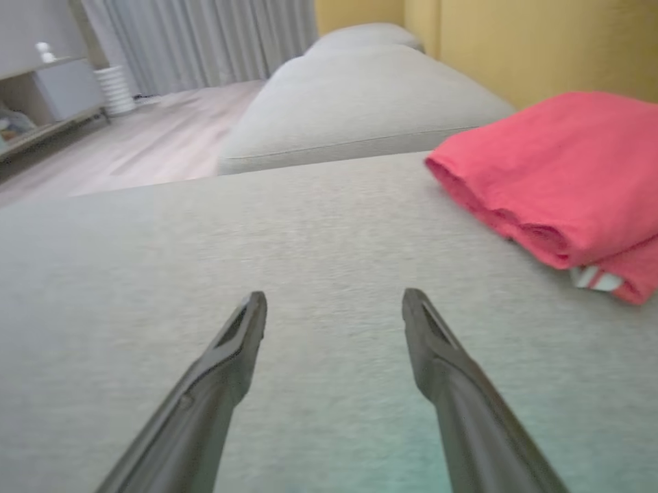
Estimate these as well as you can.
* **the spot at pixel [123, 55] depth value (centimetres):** 338.8
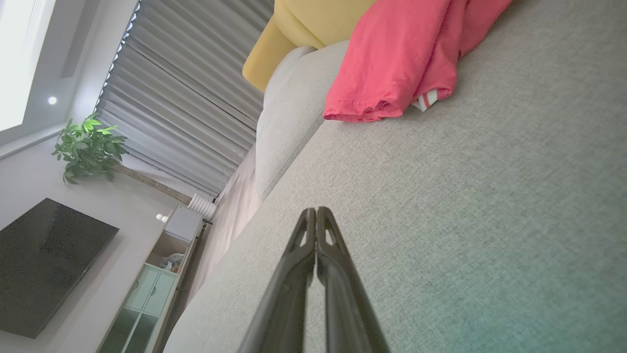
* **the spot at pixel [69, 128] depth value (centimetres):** 268.4
